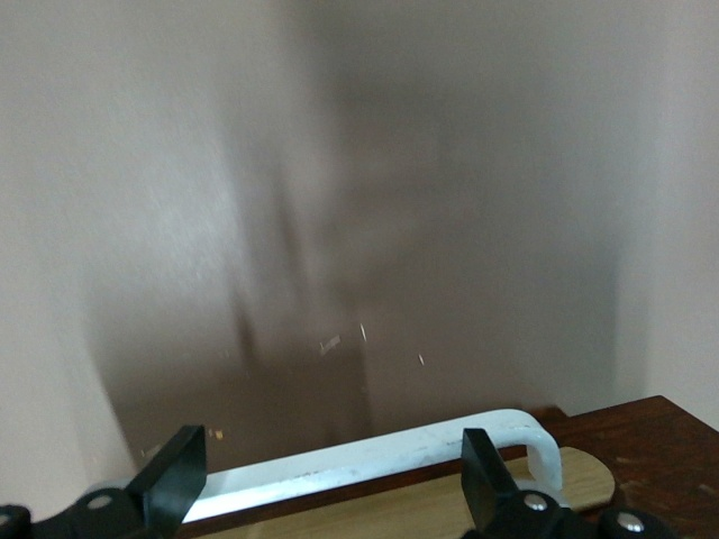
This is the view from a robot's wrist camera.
Q: What's the sideways correction so the jaws line up with the handle at 449,444? Round it.
A: right 0.04 m
